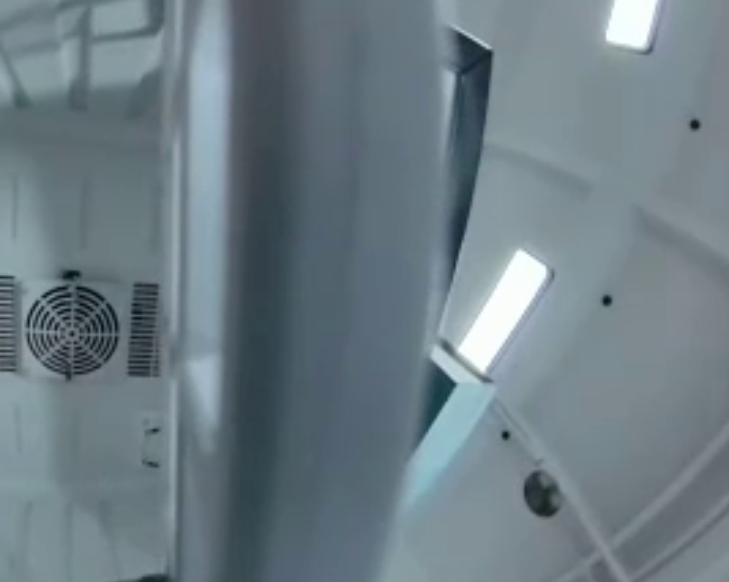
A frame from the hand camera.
Determine whether pixel (x=440, y=531) is positioned farther from the camera than pixel (x=77, y=66).
A: Yes
B: No
A
Order pixel (x=143, y=45) and pixel (x=476, y=263) by distance to the camera: which is closest?
A: pixel (x=143, y=45)
B: pixel (x=476, y=263)
A
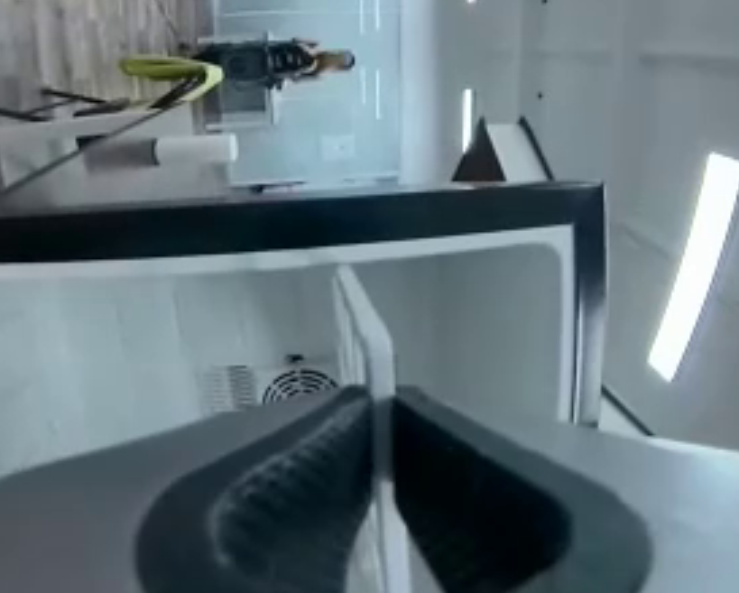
Determine whether pixel (x=651, y=60) is positioned farther from the camera than pixel (x=545, y=77).
A: No
B: Yes
A
Order pixel (x=634, y=180) and pixel (x=369, y=44) by distance to the camera: which is closest?
A: pixel (x=634, y=180)
B: pixel (x=369, y=44)
A
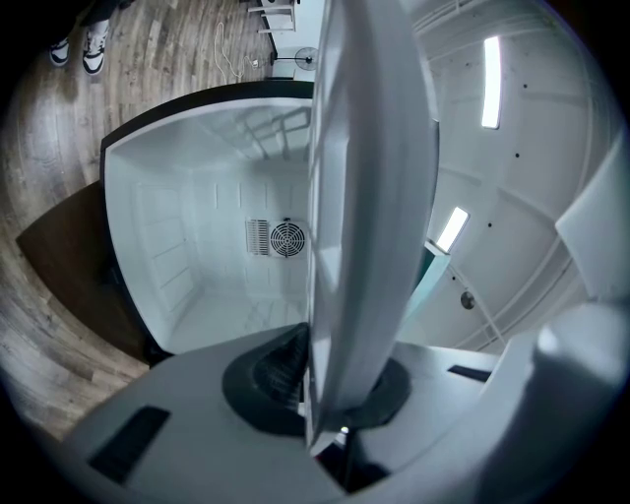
Determine whether pixel (x=280, y=303) is positioned farther from the camera than pixel (x=232, y=198).
A: Yes
B: No
A
Order pixel (x=283, y=223) and pixel (x=248, y=346) by distance to the camera: which is closest?
A: pixel (x=283, y=223)
B: pixel (x=248, y=346)
B
